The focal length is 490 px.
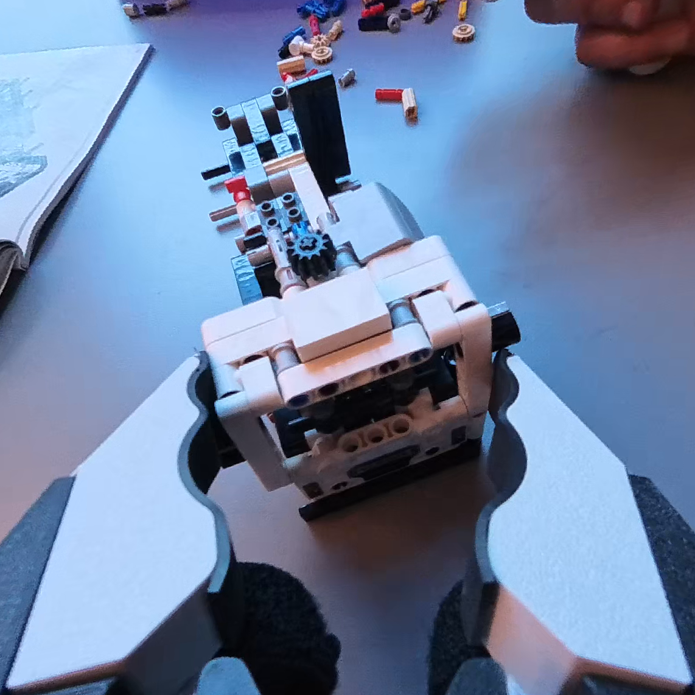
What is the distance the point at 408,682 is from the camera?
0.130 metres

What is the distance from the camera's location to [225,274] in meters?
0.235

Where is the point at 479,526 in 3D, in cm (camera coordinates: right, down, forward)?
(2.2, 3.1, 7.9)

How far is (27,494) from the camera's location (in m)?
0.185

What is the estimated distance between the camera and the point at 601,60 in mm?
253

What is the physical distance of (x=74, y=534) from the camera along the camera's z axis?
7.6 centimetres

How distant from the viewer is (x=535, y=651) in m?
0.061

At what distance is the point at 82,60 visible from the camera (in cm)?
36.5

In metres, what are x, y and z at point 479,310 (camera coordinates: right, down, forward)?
(0.033, -0.008, 0.123)

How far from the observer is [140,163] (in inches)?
11.56

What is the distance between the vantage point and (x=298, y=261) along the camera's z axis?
13.5 cm

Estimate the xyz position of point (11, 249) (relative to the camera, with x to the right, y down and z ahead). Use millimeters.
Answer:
(-162, -44, 251)
